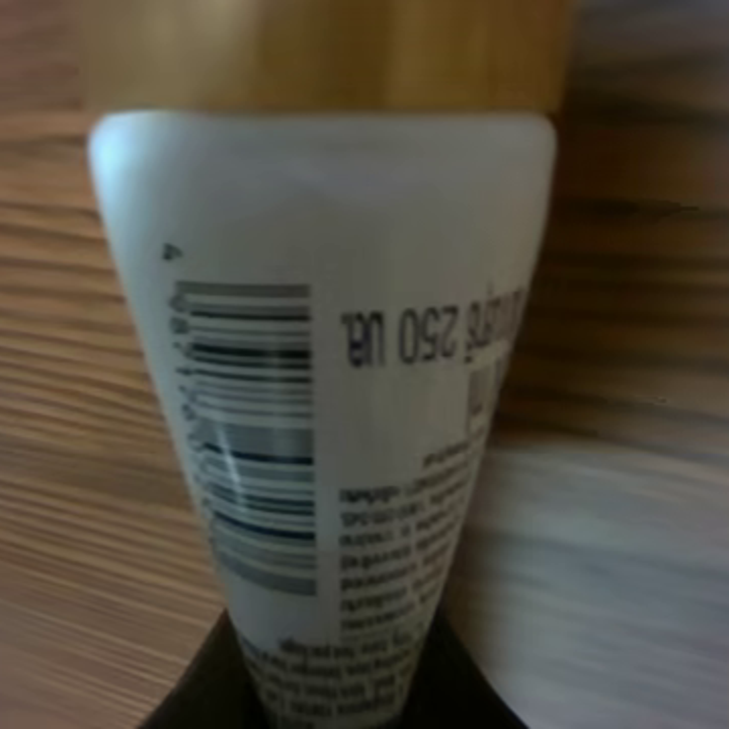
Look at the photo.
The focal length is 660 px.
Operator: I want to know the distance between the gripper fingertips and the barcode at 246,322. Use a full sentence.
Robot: The distance from the fingertips to the barcode at 246,322 is 2.2 in.
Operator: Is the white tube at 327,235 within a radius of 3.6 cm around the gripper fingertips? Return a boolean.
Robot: False
